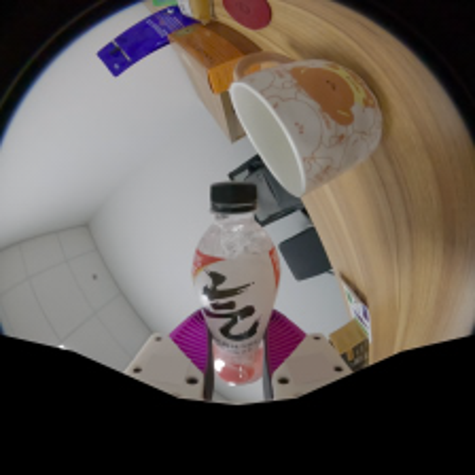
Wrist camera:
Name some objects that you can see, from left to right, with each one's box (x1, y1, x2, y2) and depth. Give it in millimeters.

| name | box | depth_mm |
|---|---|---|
| white ceramic mug | [229, 51, 382, 197] | 69 |
| black office chair | [229, 155, 331, 280] | 1304 |
| brown cardboard box | [329, 320, 369, 371] | 382 |

